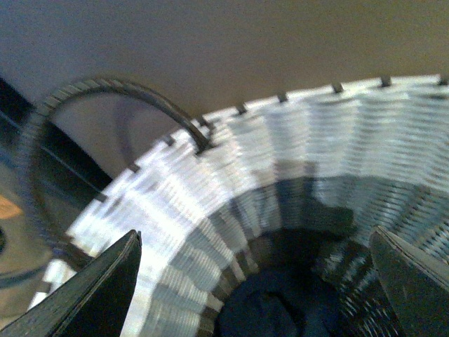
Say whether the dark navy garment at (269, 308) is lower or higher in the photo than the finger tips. lower
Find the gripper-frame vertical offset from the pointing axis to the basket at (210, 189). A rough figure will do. 9 cm down
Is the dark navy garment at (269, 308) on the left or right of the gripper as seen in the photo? right
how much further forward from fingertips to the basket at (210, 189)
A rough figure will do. about 17 cm
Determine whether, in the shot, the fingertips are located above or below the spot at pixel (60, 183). below
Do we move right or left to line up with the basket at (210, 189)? left
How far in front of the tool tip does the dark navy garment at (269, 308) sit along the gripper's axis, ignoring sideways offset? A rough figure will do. about 19 cm
